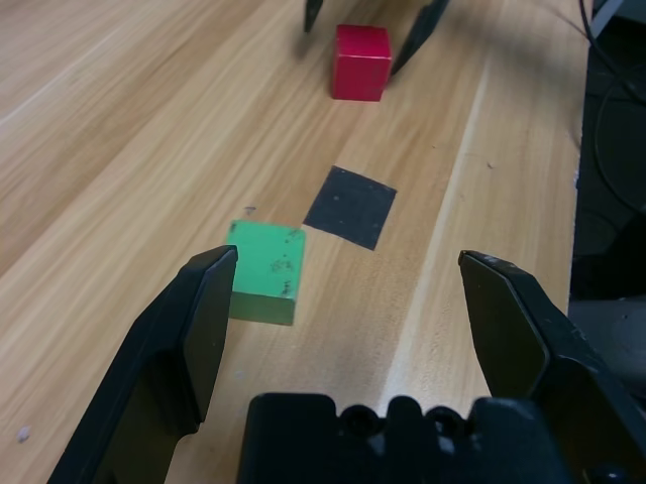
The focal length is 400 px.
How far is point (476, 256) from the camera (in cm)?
11.5
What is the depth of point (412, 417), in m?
0.062
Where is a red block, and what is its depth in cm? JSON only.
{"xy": [361, 54], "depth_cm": 28.7}
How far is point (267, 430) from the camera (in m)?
0.060
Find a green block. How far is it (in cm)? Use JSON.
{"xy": [270, 249], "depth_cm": 19.7}
